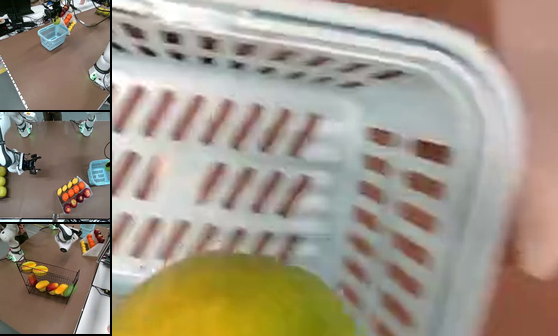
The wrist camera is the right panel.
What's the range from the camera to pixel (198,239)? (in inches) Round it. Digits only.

17

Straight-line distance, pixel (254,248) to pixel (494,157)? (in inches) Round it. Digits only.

10

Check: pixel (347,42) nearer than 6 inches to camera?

No

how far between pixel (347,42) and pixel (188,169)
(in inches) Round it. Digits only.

8

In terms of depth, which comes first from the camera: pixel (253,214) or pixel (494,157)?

pixel (494,157)

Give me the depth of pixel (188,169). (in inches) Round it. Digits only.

17

